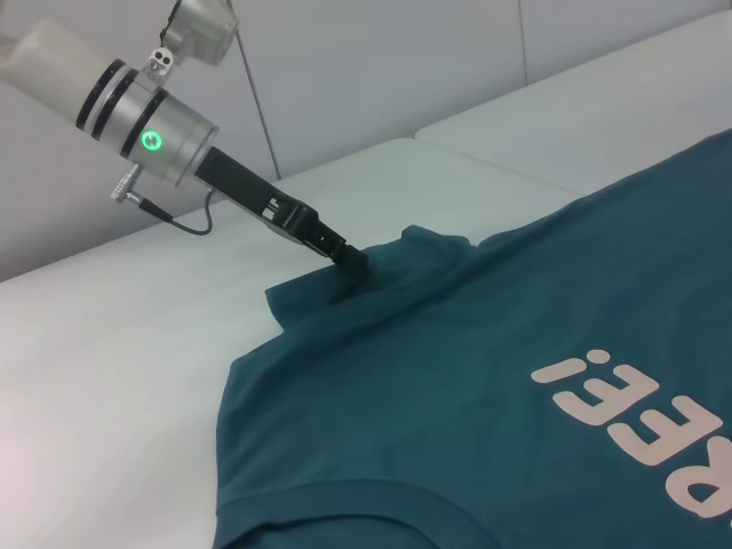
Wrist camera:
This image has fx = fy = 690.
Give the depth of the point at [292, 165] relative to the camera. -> About 89.2 cm
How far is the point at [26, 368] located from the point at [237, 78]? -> About 41.1 cm
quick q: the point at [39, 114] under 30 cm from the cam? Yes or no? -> No
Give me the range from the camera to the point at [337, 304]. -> About 55.0 cm
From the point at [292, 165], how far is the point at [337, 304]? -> About 38.7 cm
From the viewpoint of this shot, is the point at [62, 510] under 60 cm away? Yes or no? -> Yes
